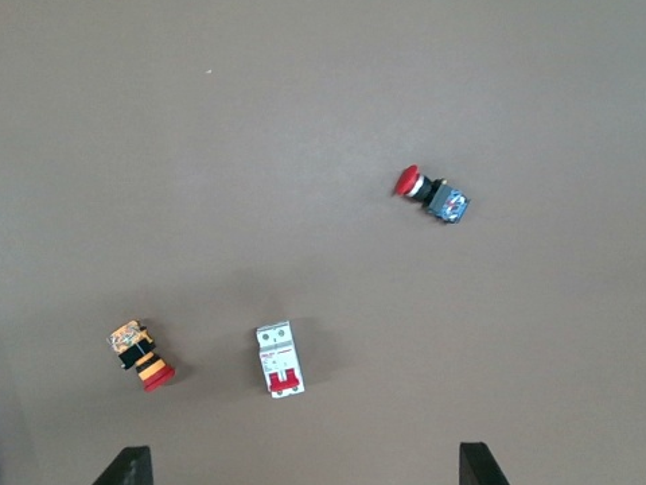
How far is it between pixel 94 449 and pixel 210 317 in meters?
0.20

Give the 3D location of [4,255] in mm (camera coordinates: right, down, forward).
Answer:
(-349, 14, 579)

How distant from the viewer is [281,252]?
60.1cm

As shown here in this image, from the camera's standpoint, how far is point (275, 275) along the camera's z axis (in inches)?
23.69

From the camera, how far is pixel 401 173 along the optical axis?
1.987ft

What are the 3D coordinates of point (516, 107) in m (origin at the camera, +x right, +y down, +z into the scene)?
(0.228, -0.159, 0.611)

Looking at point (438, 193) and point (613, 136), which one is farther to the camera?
point (613, 136)

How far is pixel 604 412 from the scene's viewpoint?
2.100ft

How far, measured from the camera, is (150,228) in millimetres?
589

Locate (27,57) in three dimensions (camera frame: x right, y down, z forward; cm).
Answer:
(-31.5, -19.7, 57.0)

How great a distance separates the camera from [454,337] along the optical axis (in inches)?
24.43

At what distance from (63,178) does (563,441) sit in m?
0.67

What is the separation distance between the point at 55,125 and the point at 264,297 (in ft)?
0.96

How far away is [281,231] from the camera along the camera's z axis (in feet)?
1.97

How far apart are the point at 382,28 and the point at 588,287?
0.40m

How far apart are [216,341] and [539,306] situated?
390mm

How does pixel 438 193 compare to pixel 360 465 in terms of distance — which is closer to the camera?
pixel 438 193

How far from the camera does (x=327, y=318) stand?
609mm

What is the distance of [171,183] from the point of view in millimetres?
588

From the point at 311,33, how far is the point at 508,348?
43.7cm
